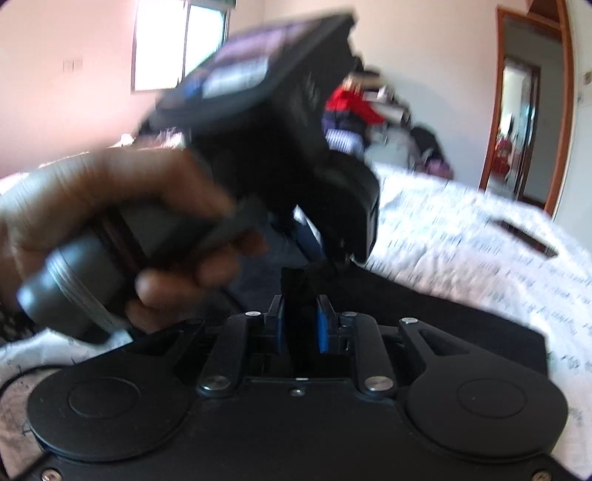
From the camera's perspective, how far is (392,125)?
2100mm

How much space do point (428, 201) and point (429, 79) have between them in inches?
86.06

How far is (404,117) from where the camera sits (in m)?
2.158

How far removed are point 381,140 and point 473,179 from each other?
39.23 inches

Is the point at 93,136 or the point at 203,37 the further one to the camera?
the point at 203,37

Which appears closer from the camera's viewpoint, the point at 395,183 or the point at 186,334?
the point at 186,334

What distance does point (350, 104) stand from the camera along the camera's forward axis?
1.890 meters

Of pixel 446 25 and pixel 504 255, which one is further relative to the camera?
pixel 446 25

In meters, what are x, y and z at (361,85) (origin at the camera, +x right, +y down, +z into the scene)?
(0.527, -1.310, 2.021)

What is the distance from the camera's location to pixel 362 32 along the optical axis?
2.093 metres

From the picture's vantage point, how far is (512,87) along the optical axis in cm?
268.0

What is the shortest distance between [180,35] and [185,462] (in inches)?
120.33

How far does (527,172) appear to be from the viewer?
2.768 meters

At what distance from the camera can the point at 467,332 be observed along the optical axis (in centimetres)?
21.2

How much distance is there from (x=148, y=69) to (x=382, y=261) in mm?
2671

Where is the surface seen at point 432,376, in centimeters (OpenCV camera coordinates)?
(3.2, 3.3, 5.5)

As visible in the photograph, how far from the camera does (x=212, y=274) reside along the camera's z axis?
0.120 meters
